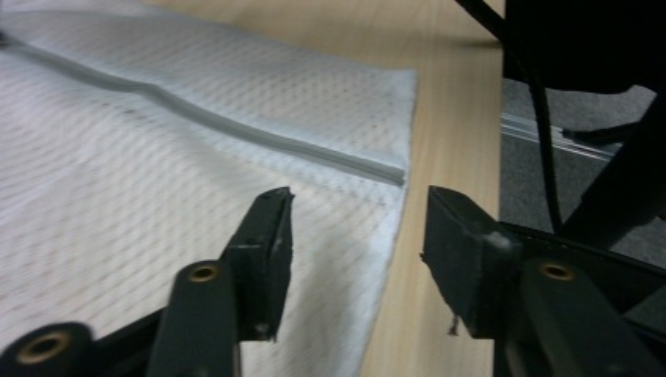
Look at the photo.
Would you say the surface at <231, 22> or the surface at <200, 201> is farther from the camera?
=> The surface at <231, 22>.
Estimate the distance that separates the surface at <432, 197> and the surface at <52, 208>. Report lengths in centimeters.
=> 16.0 cm.
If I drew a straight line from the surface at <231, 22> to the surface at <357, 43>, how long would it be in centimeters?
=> 9.2 cm.
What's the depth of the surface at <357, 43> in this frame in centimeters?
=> 24.5 cm.
